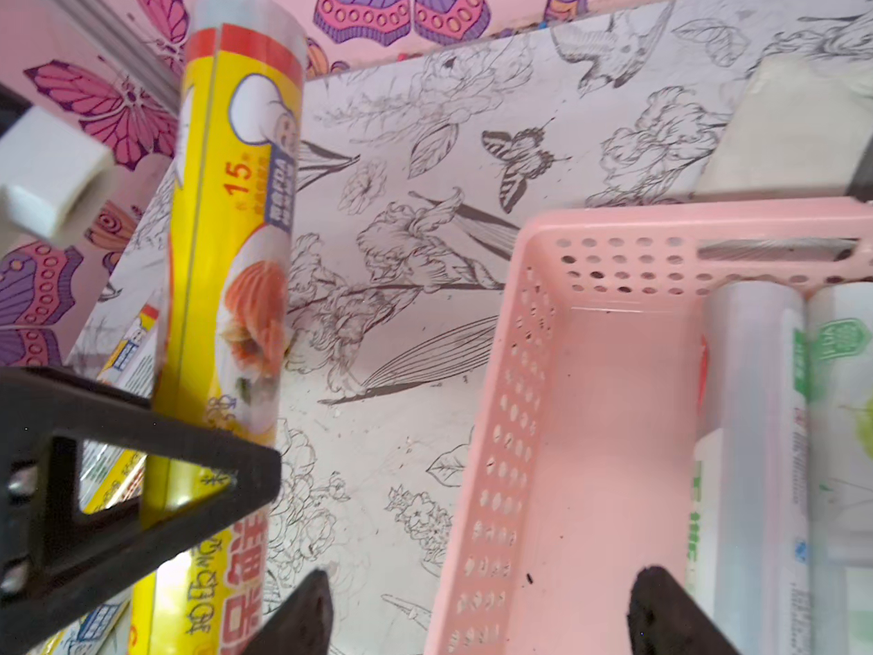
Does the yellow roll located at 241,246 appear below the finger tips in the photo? no
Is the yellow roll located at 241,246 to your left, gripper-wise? yes
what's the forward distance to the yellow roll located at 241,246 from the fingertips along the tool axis 3.3 in
